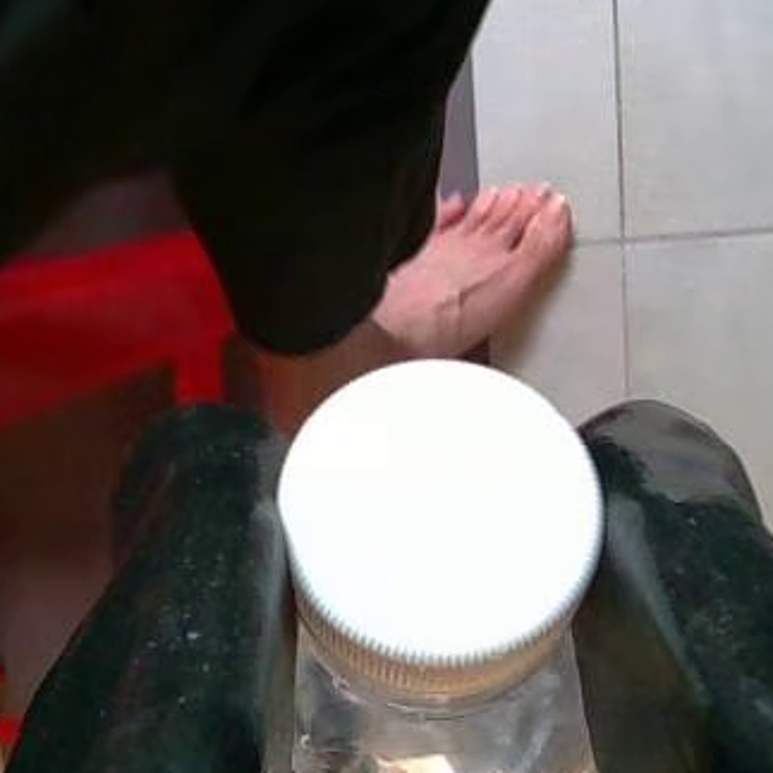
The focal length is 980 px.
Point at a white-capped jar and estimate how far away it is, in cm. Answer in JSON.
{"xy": [441, 513], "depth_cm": 8.0}
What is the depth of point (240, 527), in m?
0.073
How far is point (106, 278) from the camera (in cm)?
48.0
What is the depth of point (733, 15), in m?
0.583
